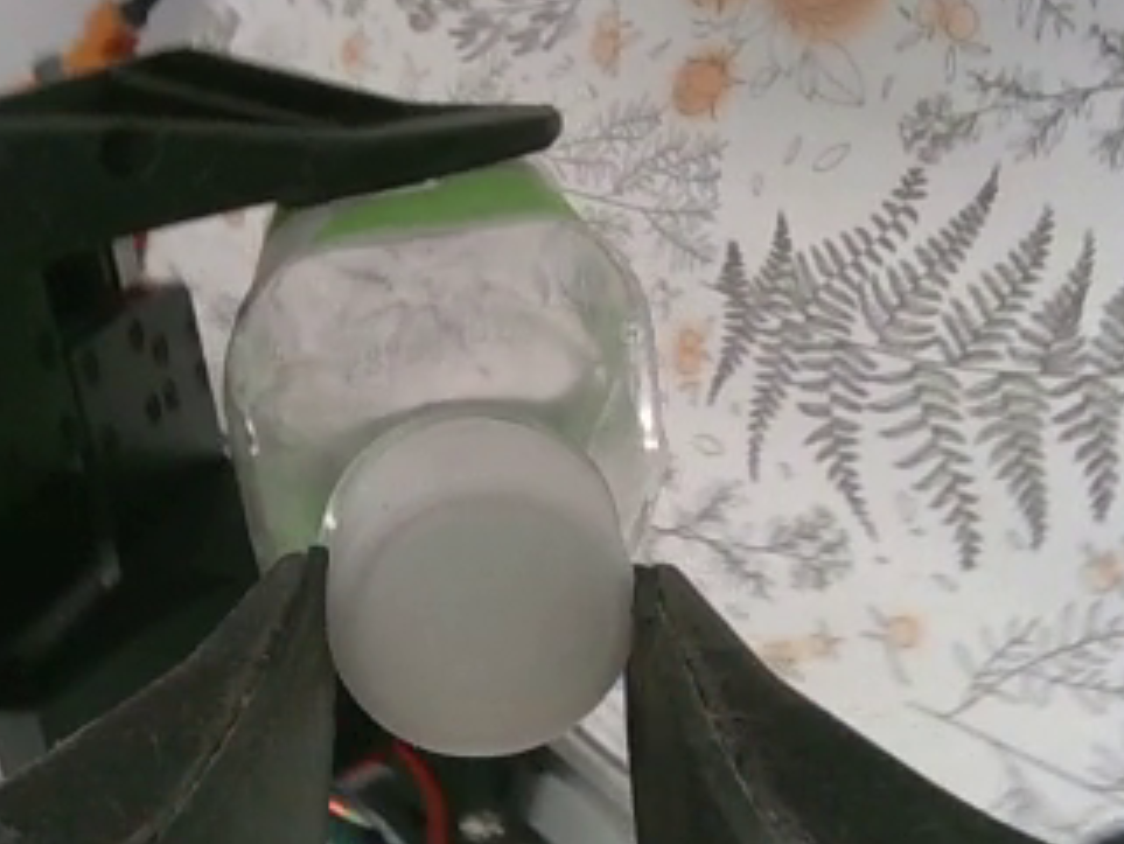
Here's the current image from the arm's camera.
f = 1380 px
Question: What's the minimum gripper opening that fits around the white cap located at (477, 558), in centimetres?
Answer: 3.0 centimetres

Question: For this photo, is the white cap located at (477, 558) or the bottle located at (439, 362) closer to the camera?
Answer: the white cap

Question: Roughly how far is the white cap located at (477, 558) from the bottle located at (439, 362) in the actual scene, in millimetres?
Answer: 39 millimetres

